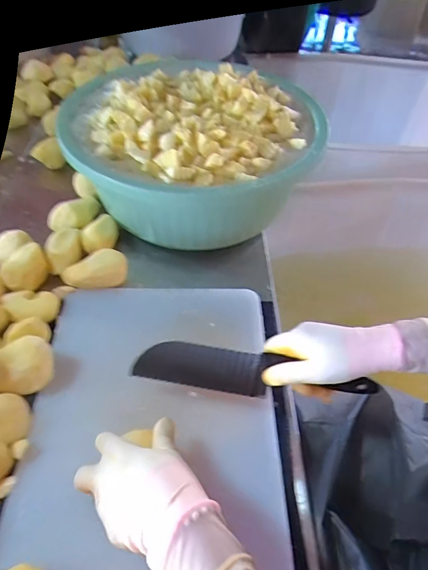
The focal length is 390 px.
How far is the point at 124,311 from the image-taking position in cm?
51.8

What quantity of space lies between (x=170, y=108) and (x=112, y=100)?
9.1 centimetres

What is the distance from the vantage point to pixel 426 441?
1.393 feet

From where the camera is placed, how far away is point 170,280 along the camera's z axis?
0.595 meters

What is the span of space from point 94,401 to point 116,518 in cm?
15.9

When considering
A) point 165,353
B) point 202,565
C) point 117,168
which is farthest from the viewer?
point 117,168

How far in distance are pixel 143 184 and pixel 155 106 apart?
0.213 metres

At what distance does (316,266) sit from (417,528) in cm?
80.5

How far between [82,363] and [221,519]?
25.4 centimetres

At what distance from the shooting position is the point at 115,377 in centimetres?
46.4

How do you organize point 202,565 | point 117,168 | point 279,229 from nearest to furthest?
point 202,565
point 117,168
point 279,229

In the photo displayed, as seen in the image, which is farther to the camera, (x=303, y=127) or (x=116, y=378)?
(x=303, y=127)

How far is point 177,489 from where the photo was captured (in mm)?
303

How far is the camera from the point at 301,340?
0.402 meters

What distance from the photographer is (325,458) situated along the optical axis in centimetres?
43.1

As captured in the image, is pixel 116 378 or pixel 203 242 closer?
pixel 116 378

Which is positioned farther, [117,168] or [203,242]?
[203,242]

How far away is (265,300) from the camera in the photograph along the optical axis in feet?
1.884

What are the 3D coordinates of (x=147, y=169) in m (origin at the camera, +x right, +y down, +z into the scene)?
(-0.088, -0.151, 0.510)

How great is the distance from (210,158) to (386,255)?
0.779m

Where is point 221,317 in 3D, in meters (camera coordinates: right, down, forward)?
(0.010, 0.045, 0.533)

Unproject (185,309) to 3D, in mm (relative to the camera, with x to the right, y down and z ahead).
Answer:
(-39, 33, 530)

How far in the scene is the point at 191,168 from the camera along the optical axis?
0.510m
